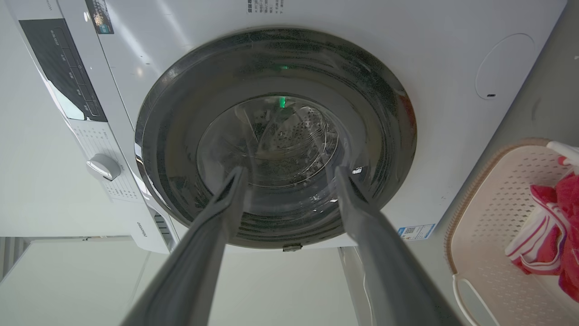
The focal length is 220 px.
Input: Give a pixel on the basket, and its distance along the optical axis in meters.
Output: column 497, row 204, 0.387m
